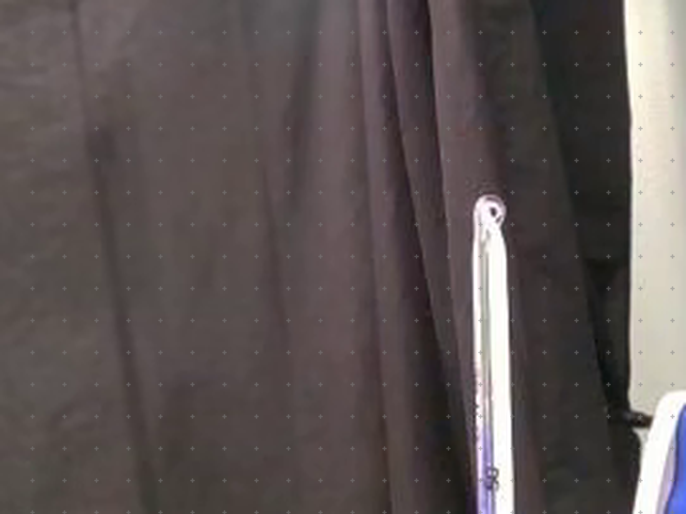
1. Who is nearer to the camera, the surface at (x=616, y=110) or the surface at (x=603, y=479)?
the surface at (x=603, y=479)
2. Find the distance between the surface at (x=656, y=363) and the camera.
1.299 m
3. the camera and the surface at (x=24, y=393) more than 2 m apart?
no
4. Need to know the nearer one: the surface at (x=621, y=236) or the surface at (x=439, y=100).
the surface at (x=439, y=100)
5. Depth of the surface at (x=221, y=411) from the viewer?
1.179 m
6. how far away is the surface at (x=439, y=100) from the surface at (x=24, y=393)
0.610 m
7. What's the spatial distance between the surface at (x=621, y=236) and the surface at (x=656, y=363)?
0.245 m
